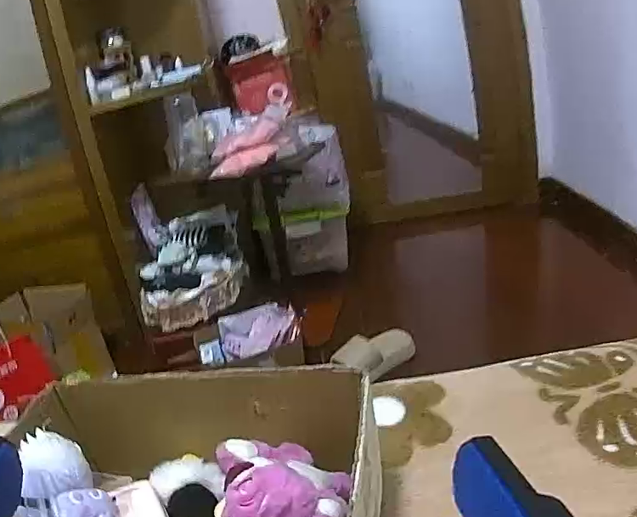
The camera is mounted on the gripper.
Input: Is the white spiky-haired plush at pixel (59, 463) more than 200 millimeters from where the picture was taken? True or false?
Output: True.
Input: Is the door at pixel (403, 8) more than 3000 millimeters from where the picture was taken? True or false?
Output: False.
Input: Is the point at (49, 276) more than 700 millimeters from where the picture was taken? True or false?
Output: True.
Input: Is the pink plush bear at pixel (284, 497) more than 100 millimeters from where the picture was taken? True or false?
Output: True.
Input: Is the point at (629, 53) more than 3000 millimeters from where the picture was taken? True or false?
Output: False.
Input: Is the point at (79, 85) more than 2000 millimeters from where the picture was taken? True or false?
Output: False.
